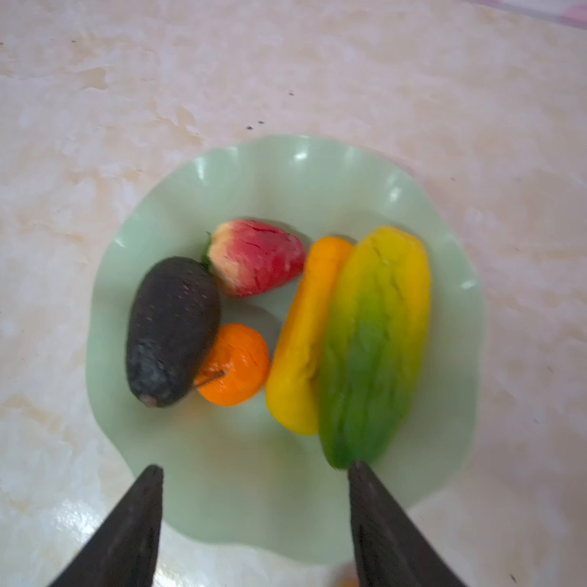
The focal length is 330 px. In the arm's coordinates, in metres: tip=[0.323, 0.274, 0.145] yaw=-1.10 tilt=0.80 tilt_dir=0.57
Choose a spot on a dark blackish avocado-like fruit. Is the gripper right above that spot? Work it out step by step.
Dark blackish avocado-like fruit: pixel (177, 302)
Going straight down, the gripper lands at: (270, 444)
Offset right in the picture: about -0.045 m
Offset up in the picture: about 0.070 m
Picture right, in the arm's axes = (cos(yaw), sin(yaw)) = (cos(-1.10), sin(-1.10)) = (0.454, -0.891)
Picture up, in the arm's axes = (-sin(yaw), cos(yaw)) = (0.891, 0.454)
Move = offset right * picture right + offset up * picture up = -0.045 * (0.454, -0.891) + 0.070 * (0.891, 0.454) = (0.042, 0.072) m
New position = tip + move = (0.323, 0.274) + (0.042, 0.072) = (0.365, 0.346) m
Length of the move = sqrt(0.042^2 + 0.072^2) = 0.083 m
Lined up (within 0.02 m)? 0.083 >= 0.02, so no
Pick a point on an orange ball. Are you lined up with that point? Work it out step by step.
Orange ball: pixel (233, 373)
Going straight down, the gripper lands at: (270, 444)
Offset right in the picture: about -0.021 m
Offset up in the picture: about 0.039 m
Picture right, in the arm's axes = (cos(yaw), sin(yaw)) = (cos(-1.10), sin(-1.10)) = (0.454, -0.891)
Picture up, in the arm's axes = (-sin(yaw), cos(yaw)) = (0.891, 0.454)
Move = offset right * picture right + offset up * picture up = -0.021 * (0.454, -0.891) + 0.039 * (0.891, 0.454) = (0.025, 0.036) m
New position = tip + move = (0.323, 0.274) + (0.025, 0.036) = (0.348, 0.310) m
Length of the move = sqrt(0.025^2 + 0.036^2) = 0.044 m
Lined up (within 0.02 m)? 0.044 >= 0.02, so no
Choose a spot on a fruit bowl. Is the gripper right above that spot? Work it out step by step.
Fruit bowl: pixel (255, 490)
Going straight down, the gripper lands at: (270, 444)
Offset right in the picture: about -0.008 m
Offset up in the picture: about -0.020 m
Picture right, in the arm's axes = (cos(yaw), sin(yaw)) = (cos(-1.10), sin(-1.10)) = (0.454, -0.891)
Picture up, in the arm's axes = (-sin(yaw), cos(yaw)) = (0.891, 0.454)
Move = offset right * picture right + offset up * picture up = -0.008 * (0.454, -0.891) + (-0.020) * (0.891, 0.454) = (-0.021, -0.002) m
New position = tip + move = (0.323, 0.274) + (-0.021, -0.002) = (0.302, 0.272) m
Length of the move = sqrt((-0.021)^2 + (-0.002)^2) = 0.021 m
Lined up (within 0.02 m)? 0.021 >= 0.02, so no
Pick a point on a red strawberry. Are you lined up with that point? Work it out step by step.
Red strawberry: pixel (255, 255)
Going straight down, the gripper lands at: (270, 444)
Offset right in the picture: about -0.006 m
Offset up in the picture: about 0.106 m
Picture right, in the arm's axes = (cos(yaw), sin(yaw)) = (cos(-1.10), sin(-1.10)) = (0.454, -0.891)
Picture up, in the arm's axes = (-sin(yaw), cos(yaw)) = (0.891, 0.454)
Move = offset right * picture right + offset up * picture up = -0.006 * (0.454, -0.891) + 0.106 * (0.891, 0.454) = (0.092, 0.053) m
New position = tip + move = (0.323, 0.274) + (0.092, 0.053) = (0.415, 0.327) m
Length of the move = sqrt(0.092^2 + 0.053^2) = 0.106 m
Lined up (within 0.02 m)? 0.106 >= 0.02, so no
